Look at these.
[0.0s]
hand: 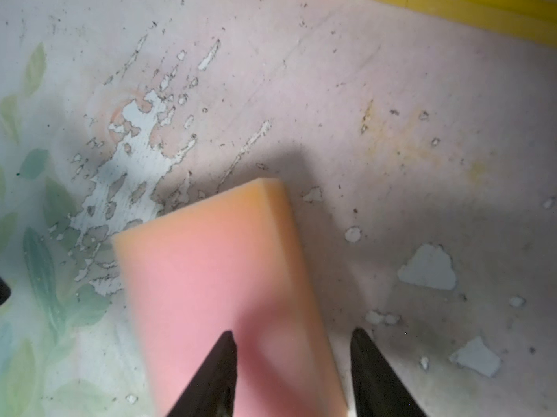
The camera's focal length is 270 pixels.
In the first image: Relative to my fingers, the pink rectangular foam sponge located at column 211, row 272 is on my left.
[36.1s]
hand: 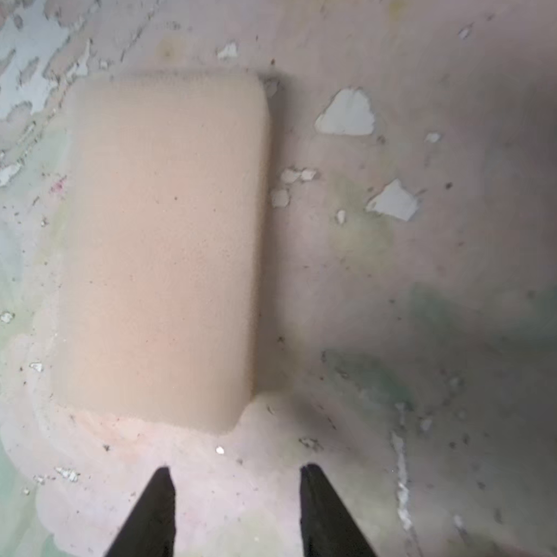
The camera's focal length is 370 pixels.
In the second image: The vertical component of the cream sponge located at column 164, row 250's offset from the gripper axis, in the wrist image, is 3.5 cm up.
